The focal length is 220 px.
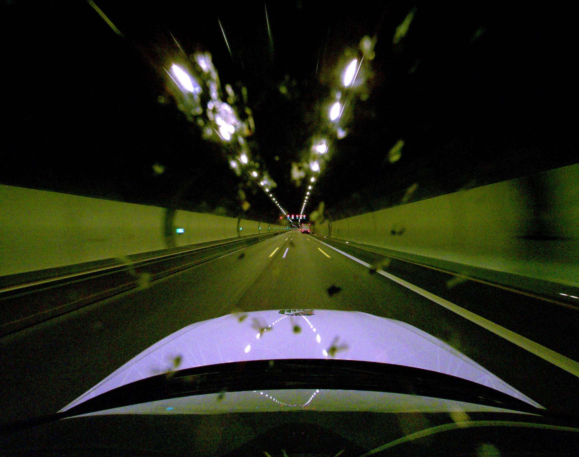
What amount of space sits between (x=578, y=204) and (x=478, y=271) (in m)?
2.86

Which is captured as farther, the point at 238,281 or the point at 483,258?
the point at 483,258

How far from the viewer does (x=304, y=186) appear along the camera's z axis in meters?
32.3

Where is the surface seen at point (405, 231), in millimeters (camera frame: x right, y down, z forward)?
(7210, 301, 13996)

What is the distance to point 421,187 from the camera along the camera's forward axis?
1129 cm

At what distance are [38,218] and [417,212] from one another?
1732 centimetres

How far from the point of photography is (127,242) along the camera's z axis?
12.4m

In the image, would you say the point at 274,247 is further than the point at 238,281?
Yes

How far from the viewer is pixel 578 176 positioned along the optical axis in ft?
17.4

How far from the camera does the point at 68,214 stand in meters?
9.27

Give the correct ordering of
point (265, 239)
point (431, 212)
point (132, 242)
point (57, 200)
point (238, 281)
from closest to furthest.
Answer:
1. point (238, 281)
2. point (57, 200)
3. point (431, 212)
4. point (132, 242)
5. point (265, 239)

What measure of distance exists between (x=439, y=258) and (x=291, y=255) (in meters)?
7.29

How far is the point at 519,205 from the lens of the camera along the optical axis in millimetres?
6807

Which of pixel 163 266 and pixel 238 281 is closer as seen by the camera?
pixel 238 281

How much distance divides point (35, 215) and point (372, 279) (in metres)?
12.3

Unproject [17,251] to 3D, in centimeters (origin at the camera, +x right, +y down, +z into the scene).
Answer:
(-960, 83, 754)

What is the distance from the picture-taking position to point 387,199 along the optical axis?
51.2 feet

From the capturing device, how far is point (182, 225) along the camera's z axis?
18691 mm

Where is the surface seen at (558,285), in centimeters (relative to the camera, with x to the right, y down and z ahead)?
(656, 141, 536)

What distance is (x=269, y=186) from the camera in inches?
1280

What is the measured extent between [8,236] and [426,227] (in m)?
17.4

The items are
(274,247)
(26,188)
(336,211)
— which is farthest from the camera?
(336,211)

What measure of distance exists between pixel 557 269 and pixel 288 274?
286 inches
